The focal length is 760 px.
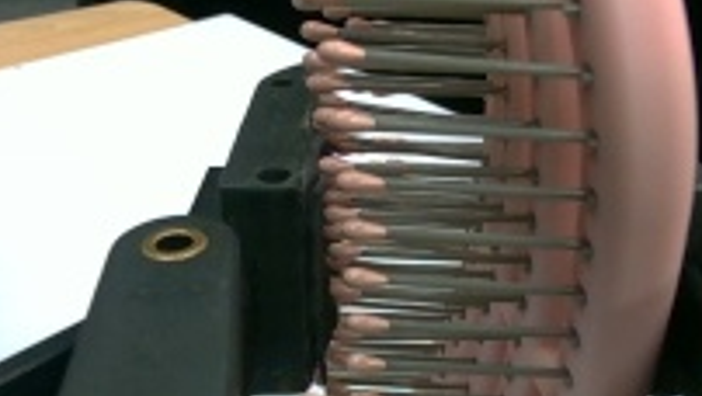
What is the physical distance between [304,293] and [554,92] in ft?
0.118

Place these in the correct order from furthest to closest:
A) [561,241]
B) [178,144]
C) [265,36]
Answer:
1. [265,36]
2. [178,144]
3. [561,241]

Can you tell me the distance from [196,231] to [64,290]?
25.3 cm

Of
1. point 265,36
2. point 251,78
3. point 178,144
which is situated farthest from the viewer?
point 265,36

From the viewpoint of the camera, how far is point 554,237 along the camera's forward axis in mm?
82

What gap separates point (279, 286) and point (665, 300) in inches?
1.65

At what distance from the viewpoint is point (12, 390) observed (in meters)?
0.074

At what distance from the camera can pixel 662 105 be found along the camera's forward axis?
73mm

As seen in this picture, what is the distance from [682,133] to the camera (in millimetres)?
74

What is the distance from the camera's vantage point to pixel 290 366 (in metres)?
0.089

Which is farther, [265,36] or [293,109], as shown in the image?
[265,36]

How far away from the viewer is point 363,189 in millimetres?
94

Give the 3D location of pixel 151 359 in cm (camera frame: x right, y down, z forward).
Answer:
(-1.6, 1.3, 6.3)

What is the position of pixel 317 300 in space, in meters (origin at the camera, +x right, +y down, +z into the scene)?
(-0.004, 0.012, 0.090)

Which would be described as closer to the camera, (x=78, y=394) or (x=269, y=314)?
(x=78, y=394)

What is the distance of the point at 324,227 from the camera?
0.313 feet

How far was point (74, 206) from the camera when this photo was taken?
35.9 cm

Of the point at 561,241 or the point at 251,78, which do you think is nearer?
the point at 561,241

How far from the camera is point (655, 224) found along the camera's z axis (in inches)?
2.96

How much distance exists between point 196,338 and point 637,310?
0.045 meters

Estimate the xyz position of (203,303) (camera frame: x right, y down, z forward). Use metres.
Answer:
(-0.013, 0.009, 0.069)

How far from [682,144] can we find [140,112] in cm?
40.7
